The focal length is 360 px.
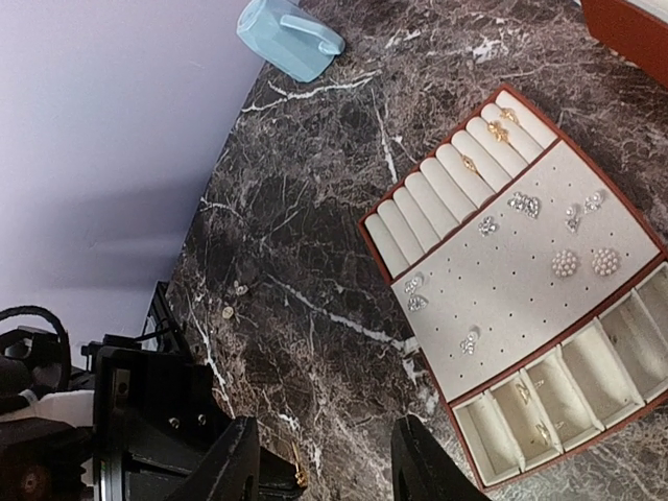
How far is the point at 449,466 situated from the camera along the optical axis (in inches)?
2.57

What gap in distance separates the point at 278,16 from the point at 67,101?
0.351 m

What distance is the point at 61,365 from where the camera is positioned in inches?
7.72

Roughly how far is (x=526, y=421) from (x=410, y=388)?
0.089m

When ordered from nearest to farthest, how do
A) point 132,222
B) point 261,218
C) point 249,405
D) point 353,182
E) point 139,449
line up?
point 139,449, point 353,182, point 249,405, point 261,218, point 132,222

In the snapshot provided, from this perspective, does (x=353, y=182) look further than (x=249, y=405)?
No

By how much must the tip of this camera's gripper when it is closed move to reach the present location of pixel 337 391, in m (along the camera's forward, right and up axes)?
(0.187, 0.011, -0.065)

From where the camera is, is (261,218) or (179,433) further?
(261,218)

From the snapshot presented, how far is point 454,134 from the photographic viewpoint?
0.754 ft

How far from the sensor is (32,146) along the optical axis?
0.409m

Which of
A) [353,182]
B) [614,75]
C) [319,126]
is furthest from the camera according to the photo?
[319,126]

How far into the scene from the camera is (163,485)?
0.122 m

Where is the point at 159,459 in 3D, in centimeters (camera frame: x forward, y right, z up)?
(12.4, -7.1, -8.9)

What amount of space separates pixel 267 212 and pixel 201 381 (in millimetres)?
253

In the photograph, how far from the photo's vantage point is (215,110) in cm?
55.5

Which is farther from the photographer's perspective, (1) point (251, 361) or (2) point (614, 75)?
(1) point (251, 361)

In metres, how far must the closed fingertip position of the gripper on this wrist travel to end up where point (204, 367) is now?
0.125

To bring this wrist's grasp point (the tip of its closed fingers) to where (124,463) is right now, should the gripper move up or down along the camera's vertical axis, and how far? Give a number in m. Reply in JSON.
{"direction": "down", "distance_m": 0.044}

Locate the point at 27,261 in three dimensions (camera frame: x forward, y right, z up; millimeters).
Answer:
(473, -515, -18)

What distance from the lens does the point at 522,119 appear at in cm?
19.5

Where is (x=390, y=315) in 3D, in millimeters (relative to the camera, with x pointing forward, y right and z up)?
(263, 50, -49)

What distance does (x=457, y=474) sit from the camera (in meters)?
0.062

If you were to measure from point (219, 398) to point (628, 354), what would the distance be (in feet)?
1.362

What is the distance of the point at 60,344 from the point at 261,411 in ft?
0.685

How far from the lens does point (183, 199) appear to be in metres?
0.596

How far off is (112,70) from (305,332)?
0.481m

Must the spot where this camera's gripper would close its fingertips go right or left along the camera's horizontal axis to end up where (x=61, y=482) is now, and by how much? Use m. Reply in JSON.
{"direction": "left", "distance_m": 0.099}
